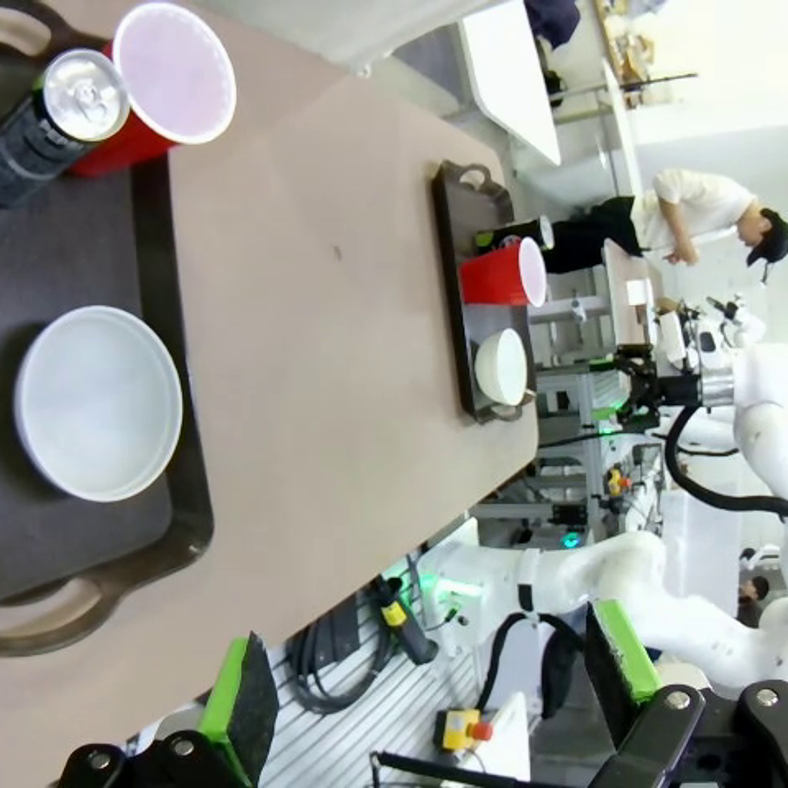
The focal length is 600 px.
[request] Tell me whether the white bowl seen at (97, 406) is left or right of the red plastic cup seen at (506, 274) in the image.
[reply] Left.
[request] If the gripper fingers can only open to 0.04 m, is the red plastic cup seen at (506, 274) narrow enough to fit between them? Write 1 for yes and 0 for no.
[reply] 0
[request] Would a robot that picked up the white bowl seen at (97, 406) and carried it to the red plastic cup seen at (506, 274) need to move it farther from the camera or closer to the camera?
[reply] Farther.
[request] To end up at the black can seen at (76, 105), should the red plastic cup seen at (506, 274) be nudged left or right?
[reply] Left.
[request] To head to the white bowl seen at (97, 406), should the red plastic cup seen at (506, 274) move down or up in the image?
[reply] Down.
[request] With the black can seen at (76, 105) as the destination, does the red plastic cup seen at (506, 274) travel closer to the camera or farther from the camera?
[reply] Closer.
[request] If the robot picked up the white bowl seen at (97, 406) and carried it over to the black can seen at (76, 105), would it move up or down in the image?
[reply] Up.
